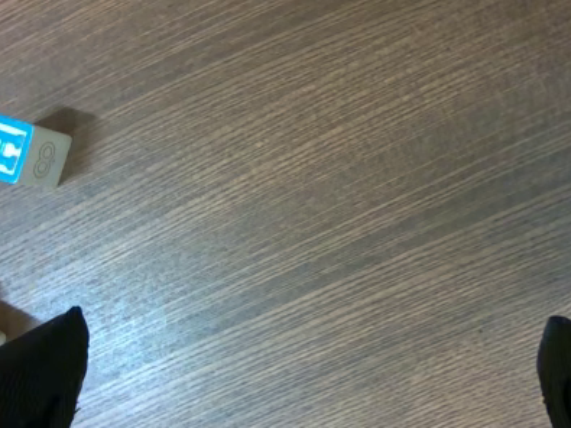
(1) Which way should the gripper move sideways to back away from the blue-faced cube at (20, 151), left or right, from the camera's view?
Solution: right
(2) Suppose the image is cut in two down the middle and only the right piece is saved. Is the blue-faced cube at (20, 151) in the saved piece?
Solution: no
